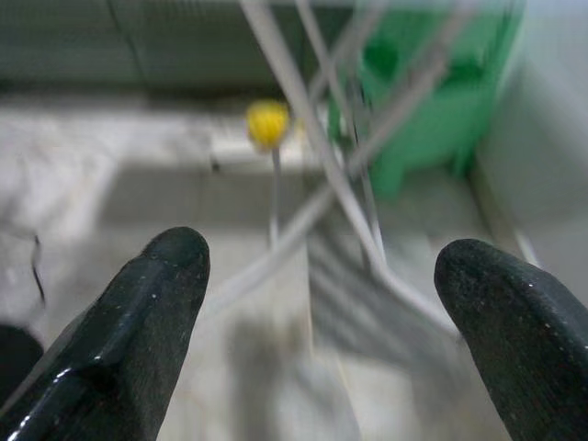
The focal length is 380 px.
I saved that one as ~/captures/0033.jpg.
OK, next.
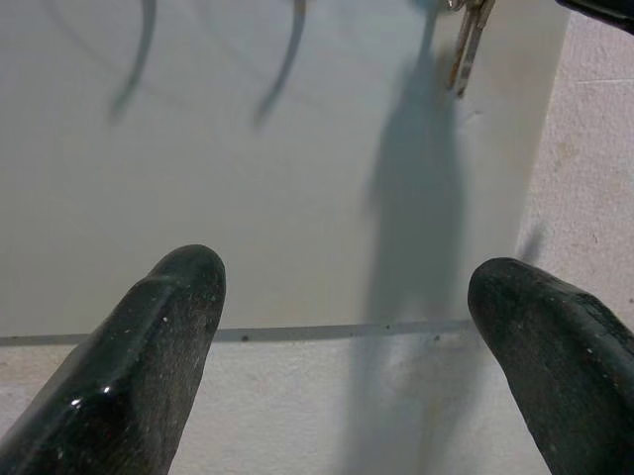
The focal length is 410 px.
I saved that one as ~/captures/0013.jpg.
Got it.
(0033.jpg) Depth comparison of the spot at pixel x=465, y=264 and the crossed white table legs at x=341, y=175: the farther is the crossed white table legs at x=341, y=175.
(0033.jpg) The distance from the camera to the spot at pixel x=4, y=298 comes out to 83cm.
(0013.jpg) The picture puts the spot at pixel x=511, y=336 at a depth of 8cm.
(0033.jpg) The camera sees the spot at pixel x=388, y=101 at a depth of 51cm.
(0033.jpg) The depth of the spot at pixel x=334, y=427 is 70cm.
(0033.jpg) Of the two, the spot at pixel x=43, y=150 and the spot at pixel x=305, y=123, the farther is the spot at pixel x=43, y=150.
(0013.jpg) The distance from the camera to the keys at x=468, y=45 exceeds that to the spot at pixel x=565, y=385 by 12cm.
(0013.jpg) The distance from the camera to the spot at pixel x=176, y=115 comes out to 19cm.
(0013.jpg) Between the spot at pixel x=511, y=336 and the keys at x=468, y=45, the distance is 16cm.
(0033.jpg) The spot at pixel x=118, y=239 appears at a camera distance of 92cm.
